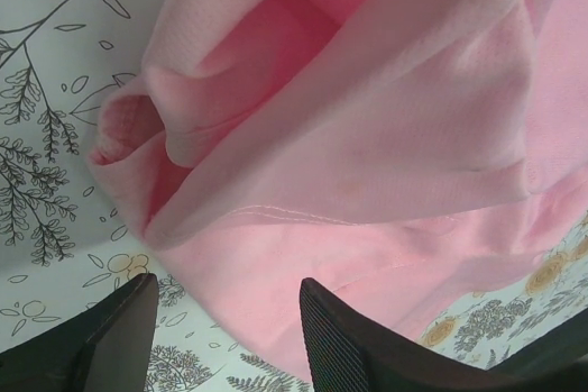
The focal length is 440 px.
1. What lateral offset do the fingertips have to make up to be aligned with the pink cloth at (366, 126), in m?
Something like 0.038 metres to the right.
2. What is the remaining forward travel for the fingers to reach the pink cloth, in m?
Something like 0.015 metres.
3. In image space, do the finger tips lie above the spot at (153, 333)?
Yes.
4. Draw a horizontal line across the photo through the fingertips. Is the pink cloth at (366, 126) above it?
Yes.
